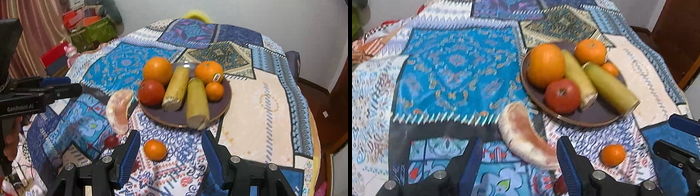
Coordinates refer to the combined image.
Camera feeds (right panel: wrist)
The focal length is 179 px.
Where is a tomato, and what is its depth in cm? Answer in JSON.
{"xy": [562, 95], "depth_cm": 22.3}
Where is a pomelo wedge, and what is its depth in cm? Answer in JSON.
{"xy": [523, 137], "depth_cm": 21.1}
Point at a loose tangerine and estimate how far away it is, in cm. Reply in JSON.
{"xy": [612, 155], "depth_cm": 19.9}
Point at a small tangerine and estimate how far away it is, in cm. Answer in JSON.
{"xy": [610, 68], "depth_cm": 28.2}
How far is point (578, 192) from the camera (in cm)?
6.9
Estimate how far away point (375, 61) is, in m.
0.250
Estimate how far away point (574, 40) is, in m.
0.399
